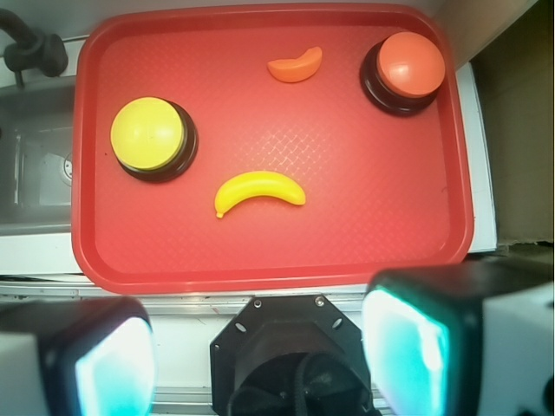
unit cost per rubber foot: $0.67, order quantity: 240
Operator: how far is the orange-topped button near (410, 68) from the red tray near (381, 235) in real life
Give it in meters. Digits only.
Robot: 0.175
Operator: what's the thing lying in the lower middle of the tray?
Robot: It's a yellow toy banana.
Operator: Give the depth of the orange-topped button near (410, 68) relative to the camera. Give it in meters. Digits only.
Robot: 0.281
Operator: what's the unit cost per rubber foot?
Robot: Each rubber foot costs $0.67.
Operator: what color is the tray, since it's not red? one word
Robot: Red
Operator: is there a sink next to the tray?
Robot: Yes, on the left.
